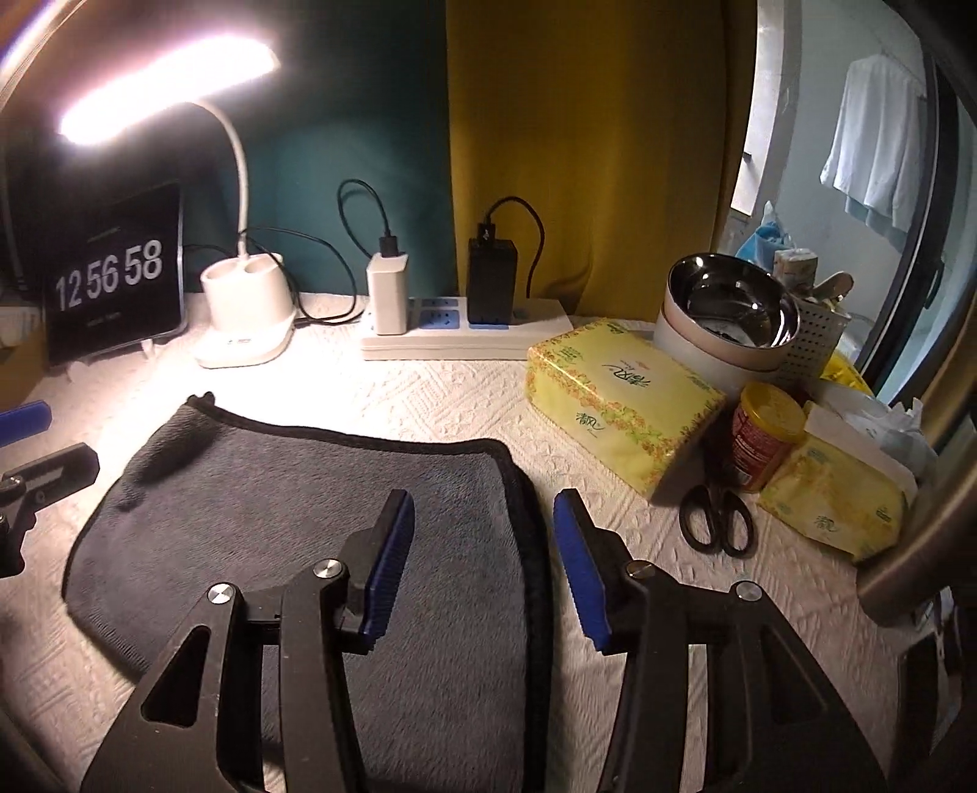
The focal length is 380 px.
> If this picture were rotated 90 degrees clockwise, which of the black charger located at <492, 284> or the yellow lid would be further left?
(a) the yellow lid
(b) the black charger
a
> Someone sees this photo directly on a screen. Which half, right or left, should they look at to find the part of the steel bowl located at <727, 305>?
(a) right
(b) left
a
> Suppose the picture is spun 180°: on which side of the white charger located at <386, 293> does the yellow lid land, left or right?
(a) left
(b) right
a
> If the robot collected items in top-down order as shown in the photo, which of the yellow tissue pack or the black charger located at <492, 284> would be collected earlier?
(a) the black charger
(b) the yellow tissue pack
a
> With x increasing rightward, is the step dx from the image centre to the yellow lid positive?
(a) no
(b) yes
b
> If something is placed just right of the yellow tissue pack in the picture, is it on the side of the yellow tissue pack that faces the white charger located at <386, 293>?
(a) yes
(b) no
b
